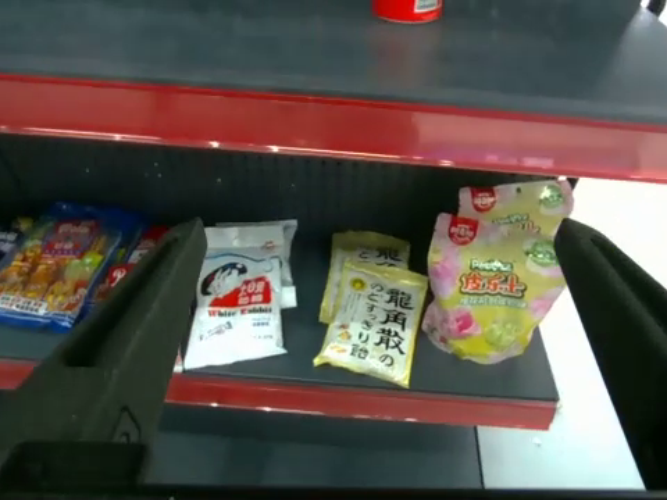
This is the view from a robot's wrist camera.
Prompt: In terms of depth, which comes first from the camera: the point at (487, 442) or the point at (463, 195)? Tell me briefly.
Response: The point at (463, 195), I think.

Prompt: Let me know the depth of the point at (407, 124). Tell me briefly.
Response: Estimated at 30.5 cm.

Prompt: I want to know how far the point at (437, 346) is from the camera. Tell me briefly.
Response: Depth: 65.4 cm.

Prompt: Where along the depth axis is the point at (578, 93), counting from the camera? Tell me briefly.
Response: Roughly 31.6 cm from the viewpoint.

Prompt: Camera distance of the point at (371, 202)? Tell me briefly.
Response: The camera is 77.5 cm from the point at (371, 202).

